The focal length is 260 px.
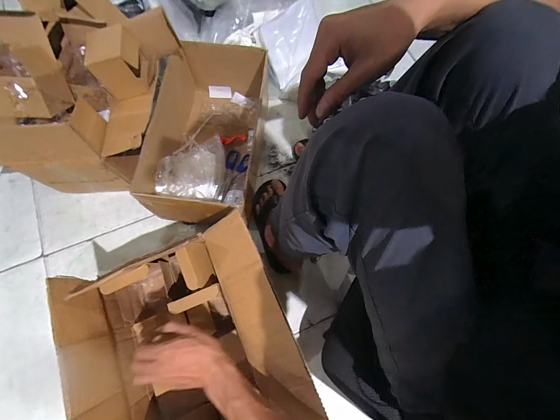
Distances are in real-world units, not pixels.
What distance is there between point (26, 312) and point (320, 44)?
80.3cm

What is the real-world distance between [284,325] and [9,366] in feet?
2.059

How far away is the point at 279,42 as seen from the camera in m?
0.733

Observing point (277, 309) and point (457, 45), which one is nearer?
point (457, 45)

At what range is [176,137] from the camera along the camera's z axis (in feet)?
2.313

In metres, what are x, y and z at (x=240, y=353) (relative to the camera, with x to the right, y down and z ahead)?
(-0.075, 0.274, 0.500)

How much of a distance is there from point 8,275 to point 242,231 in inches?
23.87

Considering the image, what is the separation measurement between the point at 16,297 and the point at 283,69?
91.0cm

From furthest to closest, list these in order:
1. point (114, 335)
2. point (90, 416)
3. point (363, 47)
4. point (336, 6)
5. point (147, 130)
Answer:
point (336, 6)
point (147, 130)
point (114, 335)
point (90, 416)
point (363, 47)

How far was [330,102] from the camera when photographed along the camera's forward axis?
10.23 inches

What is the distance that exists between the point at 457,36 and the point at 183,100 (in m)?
0.620

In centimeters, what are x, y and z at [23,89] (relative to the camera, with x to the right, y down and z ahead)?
(-45.7, -21.5, 46.7)

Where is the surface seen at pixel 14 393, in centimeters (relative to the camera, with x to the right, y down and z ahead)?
(-55.0, 37.9, 54.3)

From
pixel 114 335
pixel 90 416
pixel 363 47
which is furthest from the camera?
pixel 114 335

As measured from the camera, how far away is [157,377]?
0.372m

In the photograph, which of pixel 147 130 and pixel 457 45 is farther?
pixel 147 130

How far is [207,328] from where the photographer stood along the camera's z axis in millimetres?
518

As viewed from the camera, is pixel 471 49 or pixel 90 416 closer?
pixel 471 49

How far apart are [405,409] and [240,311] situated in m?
0.274

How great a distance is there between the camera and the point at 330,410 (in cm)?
57.4

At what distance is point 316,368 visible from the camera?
0.578m

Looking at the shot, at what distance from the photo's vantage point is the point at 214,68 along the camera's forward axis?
68.6 cm

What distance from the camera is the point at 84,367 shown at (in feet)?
1.226
